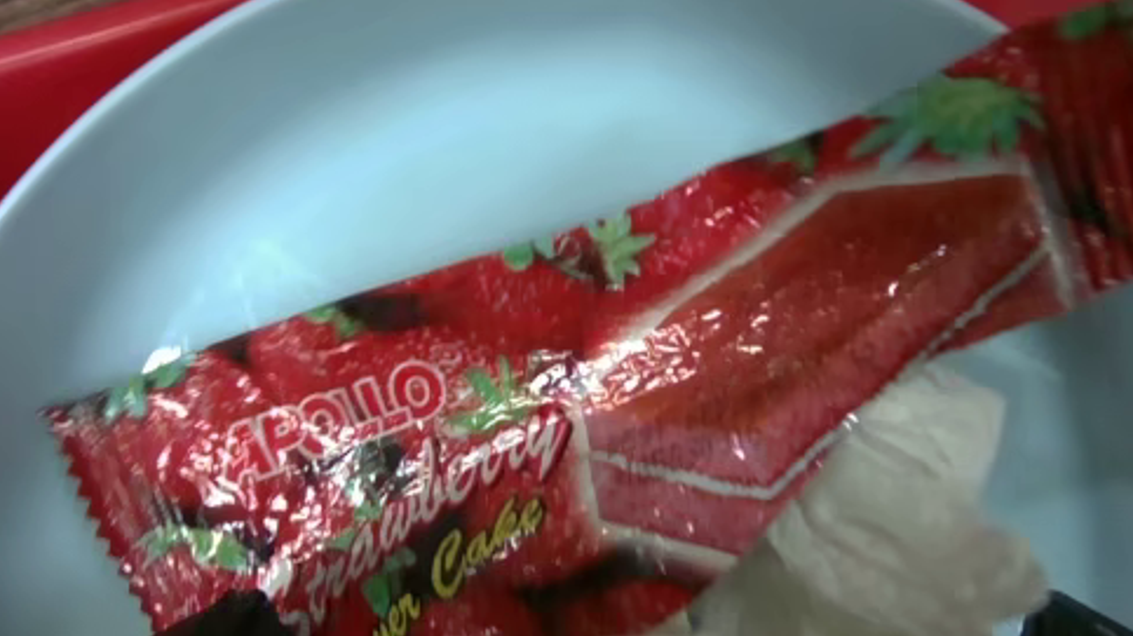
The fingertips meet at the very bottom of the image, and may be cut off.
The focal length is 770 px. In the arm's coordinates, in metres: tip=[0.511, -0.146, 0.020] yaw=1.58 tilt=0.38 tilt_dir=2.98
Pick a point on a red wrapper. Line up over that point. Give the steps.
Red wrapper: at (479, 456)
Spot straight below the gripper: (648, 630)
Offset right in the image ≈ -0.021 m
Offset up in the image ≈ 0.022 m
Image right, in the arm's axes = (cos(yaw), sin(yaw)) = (cos(1.58), sin(1.58)) = (-0.009, 1.000)
Image up, in the arm's axes = (-sin(yaw), cos(yaw)) = (-1.000, -0.009)
Move = offset right * image right + offset up * image up = -0.021 * (-0.009, 1.000) + 0.022 * (-1.000, -0.009) = (-0.022, -0.021) m
Goal = tip + move = (0.511, -0.146) + (-0.022, -0.021) = (0.489, -0.167) m
Distance to move = sqrt((-0.022)^2 + (-0.021)^2) = 0.030 m
Lined up before the move (within 0.02 m)? 0.030 >= 0.02, so no
